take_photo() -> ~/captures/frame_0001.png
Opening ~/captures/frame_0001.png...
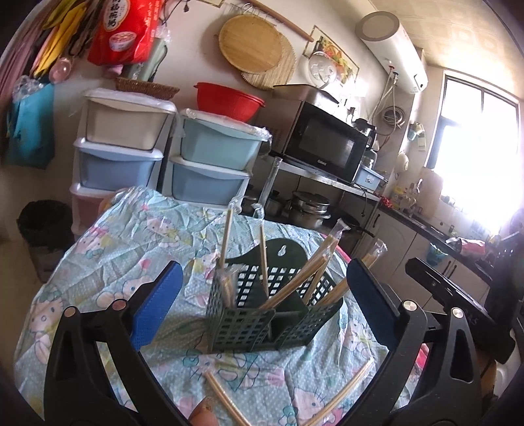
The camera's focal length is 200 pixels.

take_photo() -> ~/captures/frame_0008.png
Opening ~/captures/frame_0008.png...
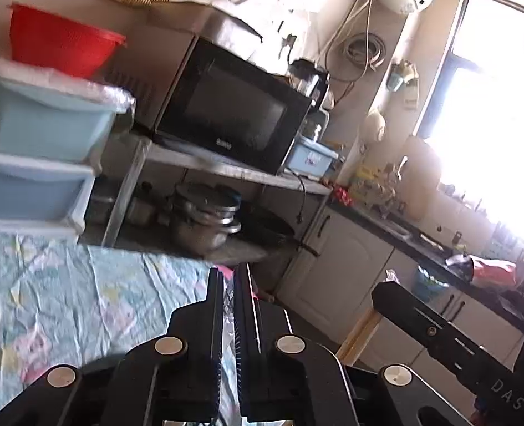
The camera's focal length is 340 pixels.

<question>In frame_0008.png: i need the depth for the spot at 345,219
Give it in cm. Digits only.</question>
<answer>169.5</answer>
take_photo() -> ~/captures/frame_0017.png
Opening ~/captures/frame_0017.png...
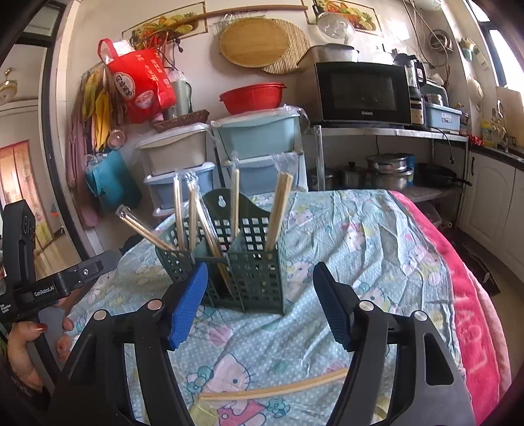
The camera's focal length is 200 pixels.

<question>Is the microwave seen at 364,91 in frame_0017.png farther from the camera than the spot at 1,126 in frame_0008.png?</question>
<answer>Yes</answer>
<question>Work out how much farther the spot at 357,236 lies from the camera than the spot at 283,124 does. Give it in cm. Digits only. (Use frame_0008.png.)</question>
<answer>72.6</answer>
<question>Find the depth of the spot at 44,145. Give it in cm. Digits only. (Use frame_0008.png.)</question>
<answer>57.2</answer>
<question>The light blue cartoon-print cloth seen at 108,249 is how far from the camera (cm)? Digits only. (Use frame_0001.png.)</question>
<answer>30.7</answer>
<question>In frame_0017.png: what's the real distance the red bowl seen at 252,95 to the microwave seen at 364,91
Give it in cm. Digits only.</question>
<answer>44.0</answer>
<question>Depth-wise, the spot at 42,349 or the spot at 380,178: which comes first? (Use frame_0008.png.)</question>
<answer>spot at 42,349</answer>
